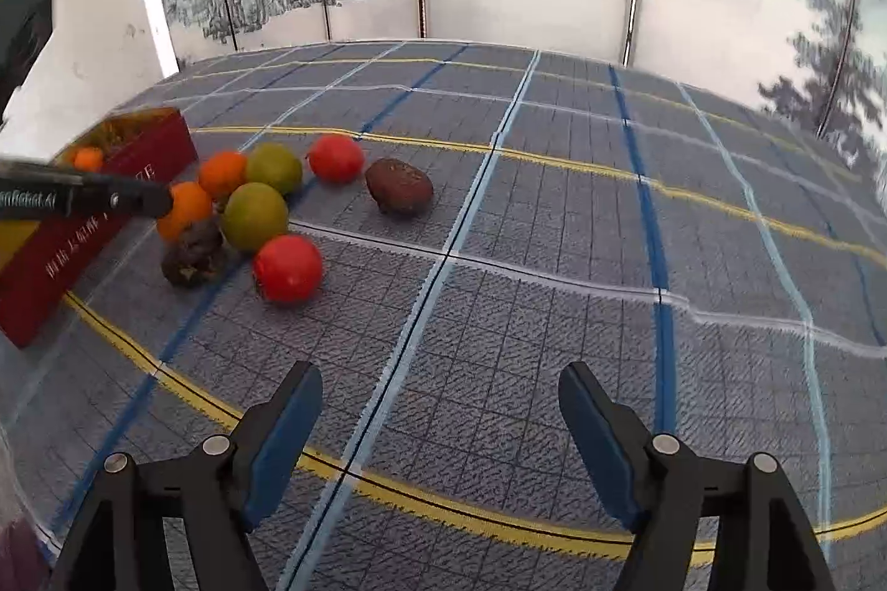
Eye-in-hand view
### To reach the dark fruit at (402, 190), does the orange at (191, 204) need to go left or right, judging by the image?
right

### Given a maximum jaw aperture of 7.2cm, is the dark fruit at (402, 190) narrow enough to be grasped between the jaws?
yep

